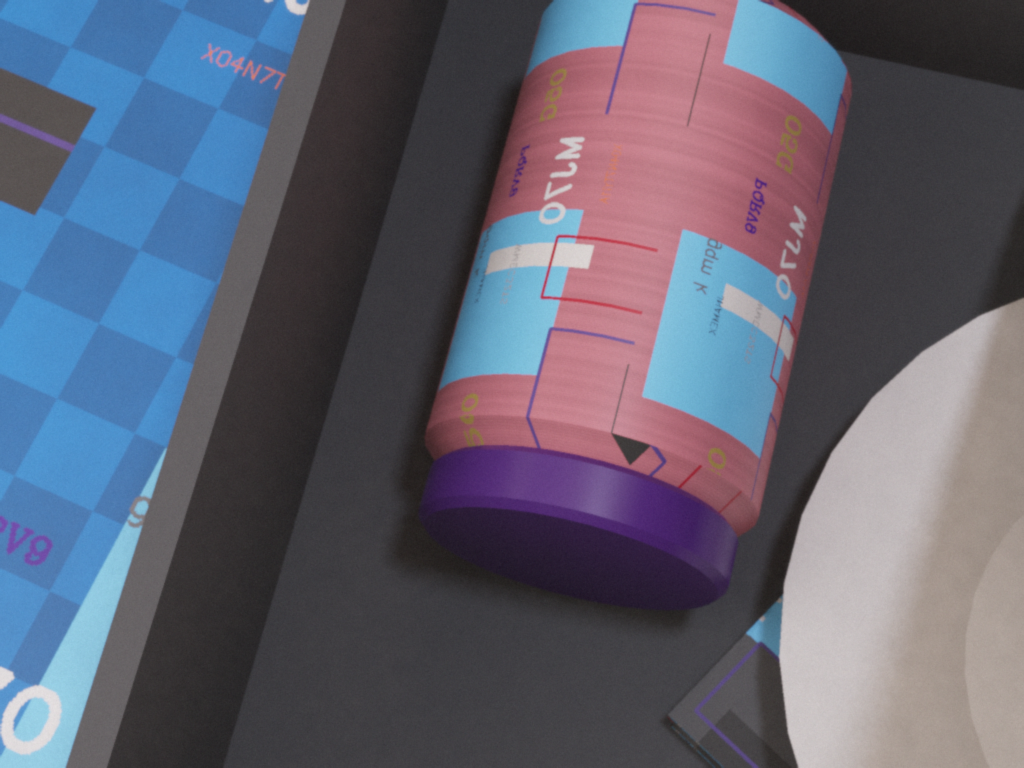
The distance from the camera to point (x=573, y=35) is 506 millimetres.
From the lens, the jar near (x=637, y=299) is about 472 millimetres away.
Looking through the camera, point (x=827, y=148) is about 510 millimetres away.
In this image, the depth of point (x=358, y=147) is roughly 508 millimetres.
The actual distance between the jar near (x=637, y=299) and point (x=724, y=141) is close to 45 millimetres.
